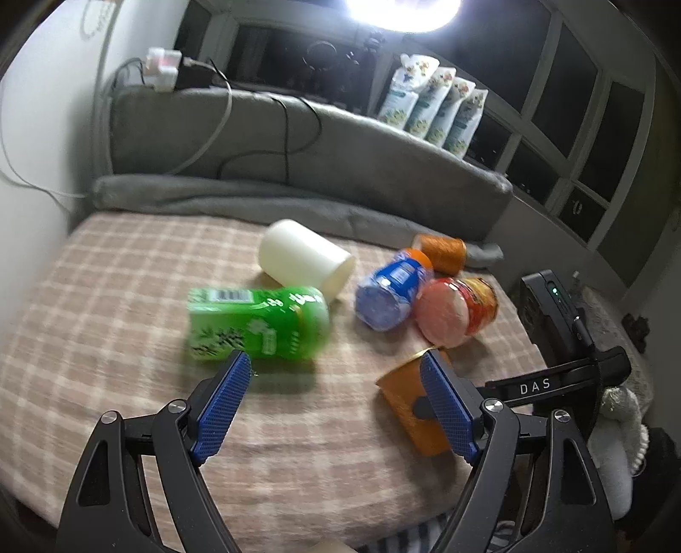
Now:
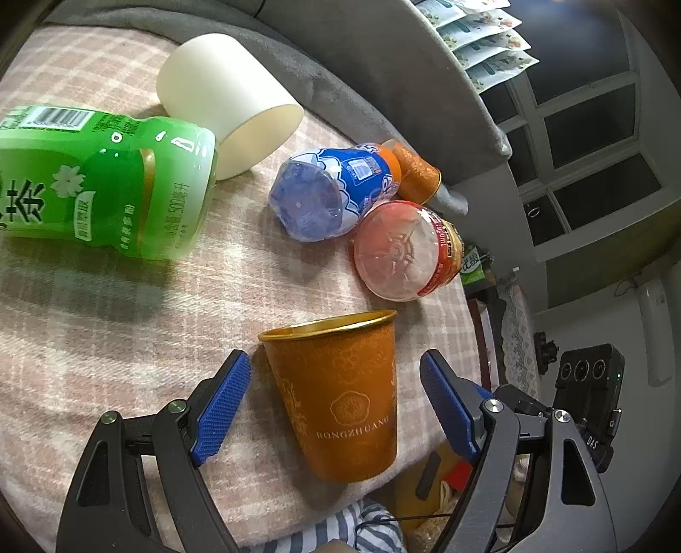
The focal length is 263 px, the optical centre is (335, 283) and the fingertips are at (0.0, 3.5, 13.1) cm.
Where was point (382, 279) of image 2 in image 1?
[442, 335]
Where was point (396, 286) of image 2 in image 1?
[452, 336]
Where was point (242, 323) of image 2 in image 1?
[362, 383]
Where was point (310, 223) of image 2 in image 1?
[384, 319]
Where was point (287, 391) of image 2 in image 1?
[399, 403]
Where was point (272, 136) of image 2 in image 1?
[343, 276]
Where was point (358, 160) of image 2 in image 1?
[397, 270]
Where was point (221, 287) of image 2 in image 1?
[345, 367]
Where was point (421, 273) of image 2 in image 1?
[463, 321]
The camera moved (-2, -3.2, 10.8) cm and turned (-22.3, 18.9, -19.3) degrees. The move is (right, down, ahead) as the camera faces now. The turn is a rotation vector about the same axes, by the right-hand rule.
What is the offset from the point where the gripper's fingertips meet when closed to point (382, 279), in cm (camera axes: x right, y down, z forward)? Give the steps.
Same point in image 1: (442, 335)
Lens distortion: too large to triangulate
Depth ≈ 21.4 cm
Right of the camera = (x - centre x) * depth / focal length = (382 - 335) * 21.4 / 263 = 3.8 cm
Down from the camera = (y - centre y) * depth / focal length = (279 - 283) * 21.4 / 263 = -0.3 cm
Offset = (right, down, depth) - fingertips = (3.8, -0.3, 21.4) - (0.0, 3.5, 13.1) = (3.8, -3.8, 8.3) cm
If I closed now, would that point be between the fingertips? no
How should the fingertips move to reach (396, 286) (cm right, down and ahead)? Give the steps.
Same point in image 1: (452, 336)
Lens distortion: too large to triangulate
Depth ≈ 20.6 cm
Right of the camera = (x - centre x) * depth / focal length = (396 - 335) * 20.6 / 263 = 4.8 cm
Down from the camera = (y - centre y) * depth / focal length = (286 - 283) * 20.6 / 263 = 0.2 cm
Offset = (right, down, depth) - fingertips = (4.8, 0.2, 20.6) - (0.0, 3.5, 13.1) = (4.8, -3.3, 7.5) cm
If I closed now, would that point be between the fingertips? no
